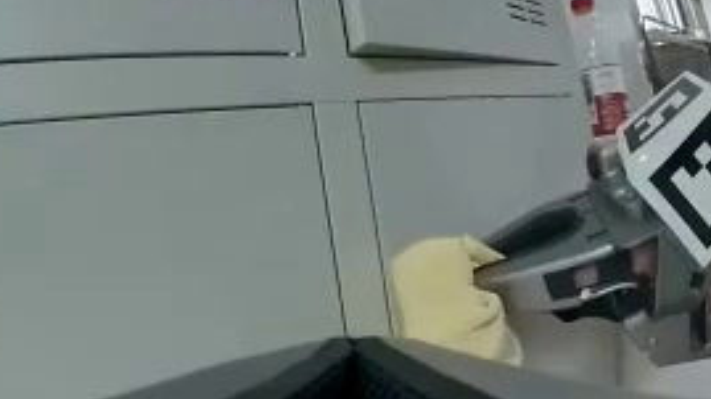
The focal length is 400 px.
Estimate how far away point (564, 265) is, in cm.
20.1
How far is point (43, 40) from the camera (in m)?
0.172
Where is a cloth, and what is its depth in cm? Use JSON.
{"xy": [450, 297], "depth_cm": 22.3}
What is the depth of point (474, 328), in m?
0.215
